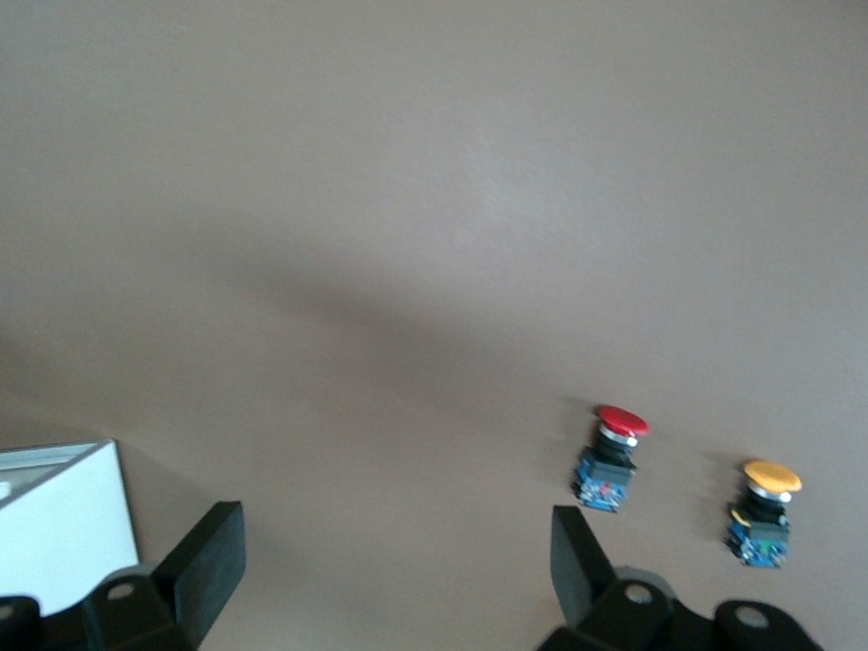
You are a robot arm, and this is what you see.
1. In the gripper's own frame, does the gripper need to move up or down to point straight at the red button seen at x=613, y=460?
Down.
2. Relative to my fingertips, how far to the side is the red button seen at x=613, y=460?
Right 15.2 centimeters.
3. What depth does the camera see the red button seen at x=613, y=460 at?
About 41.2 centimeters.
